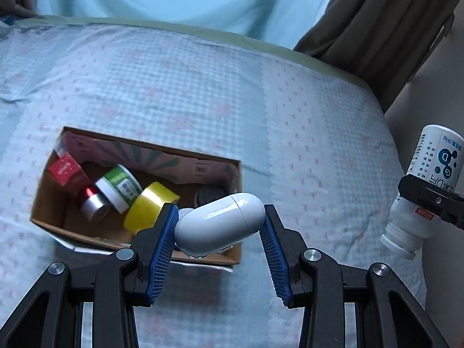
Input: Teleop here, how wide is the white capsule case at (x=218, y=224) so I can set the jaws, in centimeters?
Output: about 2.2cm
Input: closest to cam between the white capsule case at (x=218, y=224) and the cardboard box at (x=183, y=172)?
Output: the white capsule case
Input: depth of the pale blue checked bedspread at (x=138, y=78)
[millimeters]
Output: about 544mm
